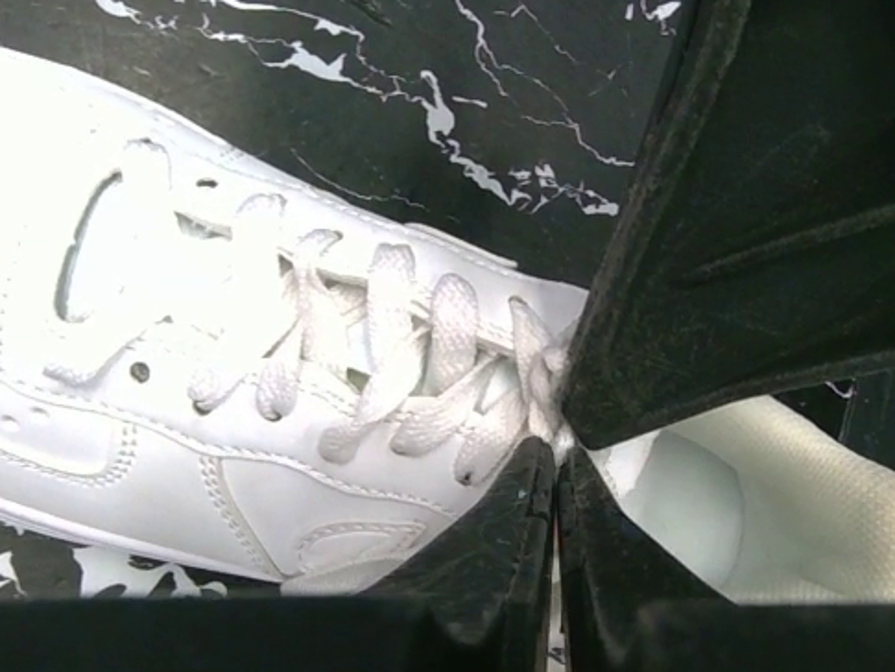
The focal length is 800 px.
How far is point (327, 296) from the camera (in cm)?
14.8
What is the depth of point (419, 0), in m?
0.250
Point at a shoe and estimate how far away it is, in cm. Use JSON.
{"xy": [203, 372], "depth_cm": 14.9}
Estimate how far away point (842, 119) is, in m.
0.107
